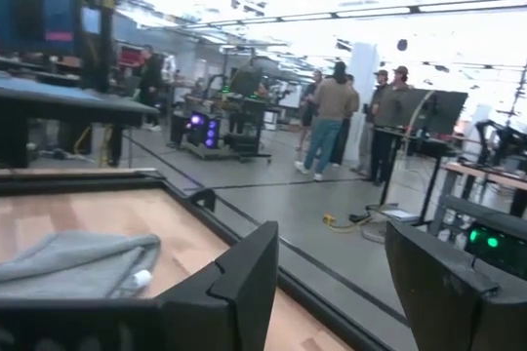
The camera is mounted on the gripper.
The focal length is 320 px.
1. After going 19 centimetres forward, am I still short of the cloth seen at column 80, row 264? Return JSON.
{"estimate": true}
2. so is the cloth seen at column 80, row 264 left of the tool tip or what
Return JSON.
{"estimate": true}
